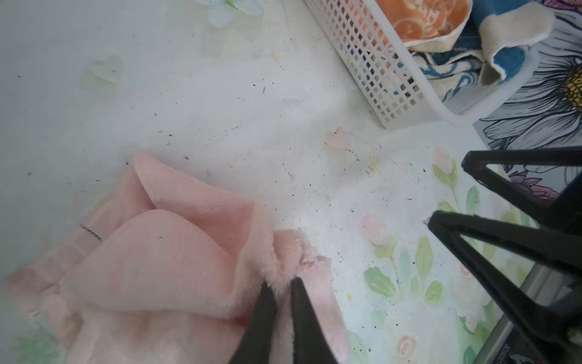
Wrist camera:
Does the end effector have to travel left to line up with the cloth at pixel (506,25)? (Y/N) N
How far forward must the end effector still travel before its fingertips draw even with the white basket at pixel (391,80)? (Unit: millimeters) Roughly 221mm
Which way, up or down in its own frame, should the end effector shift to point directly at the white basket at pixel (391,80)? Up
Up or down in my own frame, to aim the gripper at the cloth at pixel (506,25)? Up
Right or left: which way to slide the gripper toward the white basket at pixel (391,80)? Right
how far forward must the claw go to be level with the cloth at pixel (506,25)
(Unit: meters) Roughly 0.249m
